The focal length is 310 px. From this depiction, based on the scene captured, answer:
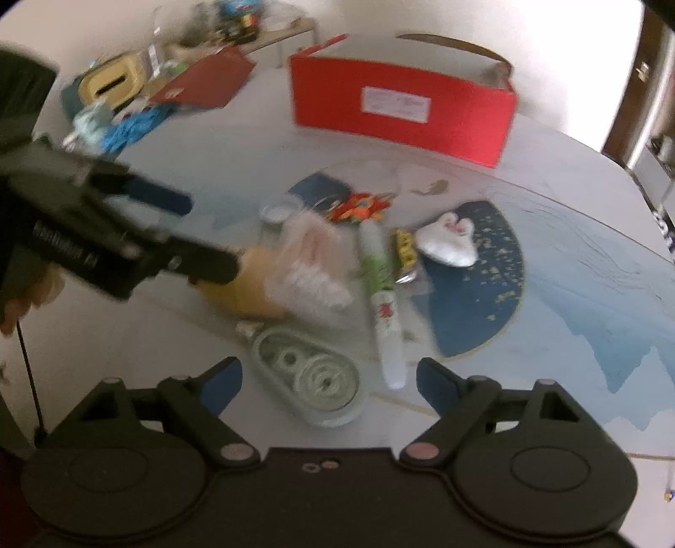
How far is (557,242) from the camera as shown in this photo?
0.266m

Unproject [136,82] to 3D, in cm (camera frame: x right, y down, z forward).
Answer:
(-48.5, -51.3, 53.8)

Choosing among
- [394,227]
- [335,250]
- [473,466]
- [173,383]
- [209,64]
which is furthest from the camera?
[209,64]

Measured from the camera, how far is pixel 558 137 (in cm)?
41.5

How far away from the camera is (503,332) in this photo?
212 millimetres

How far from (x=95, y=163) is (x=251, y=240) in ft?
0.497

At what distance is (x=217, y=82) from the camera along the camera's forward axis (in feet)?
1.582

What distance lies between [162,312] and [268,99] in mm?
425

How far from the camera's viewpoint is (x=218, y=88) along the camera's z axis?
47.9cm

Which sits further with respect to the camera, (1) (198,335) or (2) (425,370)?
(1) (198,335)

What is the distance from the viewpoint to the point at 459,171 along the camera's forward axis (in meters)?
0.329

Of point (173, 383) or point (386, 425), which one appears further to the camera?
point (386, 425)

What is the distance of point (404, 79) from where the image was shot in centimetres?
28.6

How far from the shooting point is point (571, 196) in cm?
31.4

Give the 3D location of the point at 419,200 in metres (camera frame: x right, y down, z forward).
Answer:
(0.088, -0.088, 0.297)

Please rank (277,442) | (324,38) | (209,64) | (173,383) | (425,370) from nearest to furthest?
(173,383)
(425,370)
(277,442)
(209,64)
(324,38)

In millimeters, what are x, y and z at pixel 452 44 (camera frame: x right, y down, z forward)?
(440, -888, 816)

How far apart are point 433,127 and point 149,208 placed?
0.344 metres

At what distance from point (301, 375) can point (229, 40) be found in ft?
3.900

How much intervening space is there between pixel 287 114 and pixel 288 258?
0.336m

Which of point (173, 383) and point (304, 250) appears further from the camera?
point (304, 250)

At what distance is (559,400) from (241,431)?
0.174 metres

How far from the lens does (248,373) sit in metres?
0.199
